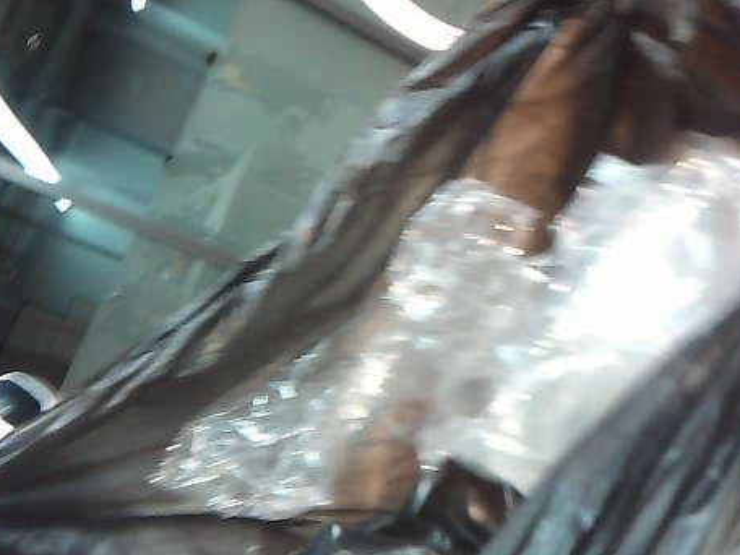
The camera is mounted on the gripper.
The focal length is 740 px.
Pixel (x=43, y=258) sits 2.94 metres from the camera.
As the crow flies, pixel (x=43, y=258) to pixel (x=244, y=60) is 1.09 metres.
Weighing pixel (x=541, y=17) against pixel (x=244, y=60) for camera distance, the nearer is pixel (x=541, y=17).
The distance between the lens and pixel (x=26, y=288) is 2.96 metres.
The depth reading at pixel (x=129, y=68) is 2.94 metres.
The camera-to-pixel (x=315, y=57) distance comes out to 2.90 metres.
